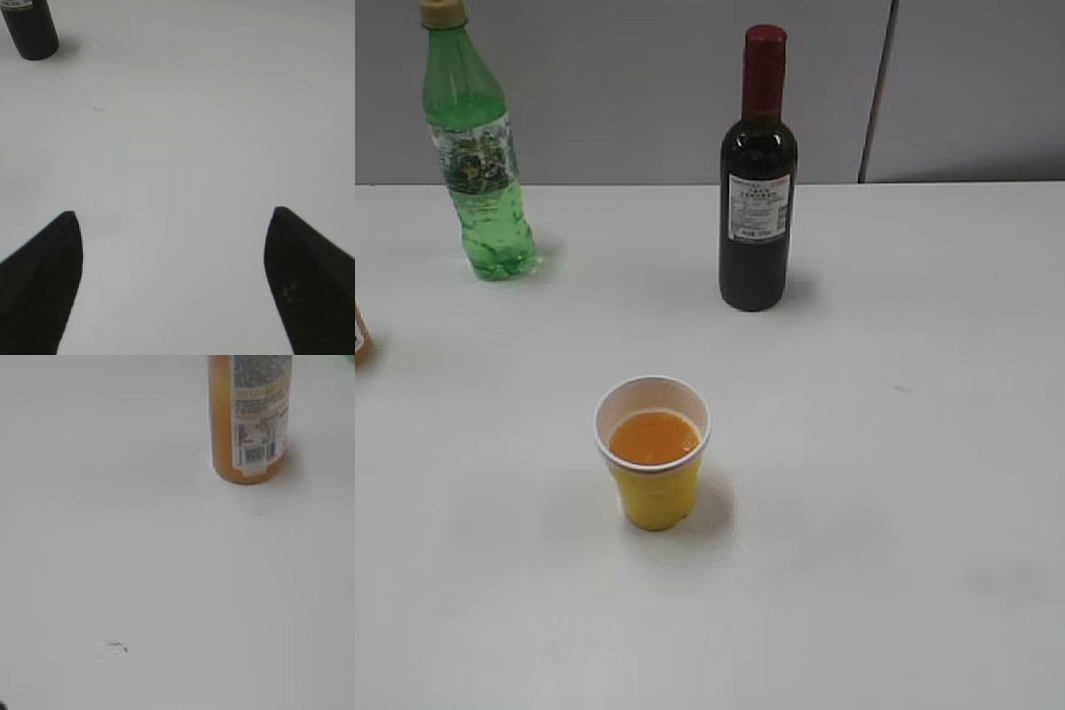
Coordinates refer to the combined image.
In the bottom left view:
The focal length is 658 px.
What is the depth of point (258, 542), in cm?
43.8
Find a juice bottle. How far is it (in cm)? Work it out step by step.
Position in the image: (252, 387)
Edge pixels: (208, 379), (291, 379)
Apparent span = 291 - 208 = 83 px
Real span ≈ 5.3 cm
Depth = focal length × real span / apparent span = 658 × 5.3 / 83 = 42.0 cm
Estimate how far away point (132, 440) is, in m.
0.51
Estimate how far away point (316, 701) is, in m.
0.36
